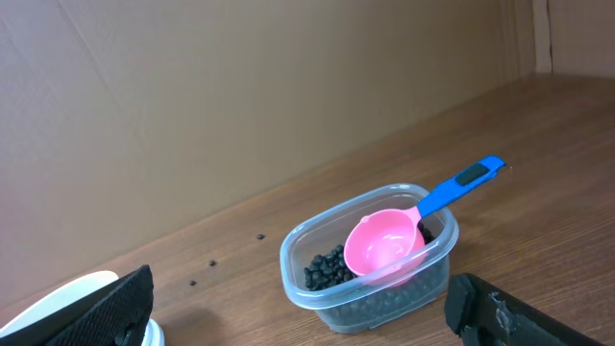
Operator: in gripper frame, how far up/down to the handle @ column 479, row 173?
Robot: Down: 3.7 centimetres
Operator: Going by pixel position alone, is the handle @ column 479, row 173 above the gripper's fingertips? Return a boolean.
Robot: True
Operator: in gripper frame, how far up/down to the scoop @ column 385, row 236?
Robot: Down: 11.0 centimetres
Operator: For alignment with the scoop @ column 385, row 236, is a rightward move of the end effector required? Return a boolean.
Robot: True
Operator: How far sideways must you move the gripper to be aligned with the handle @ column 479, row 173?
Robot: Right: 14.4 centimetres
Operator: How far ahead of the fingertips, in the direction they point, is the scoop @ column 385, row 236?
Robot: 17.7 centimetres
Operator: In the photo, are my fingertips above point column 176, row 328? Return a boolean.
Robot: True
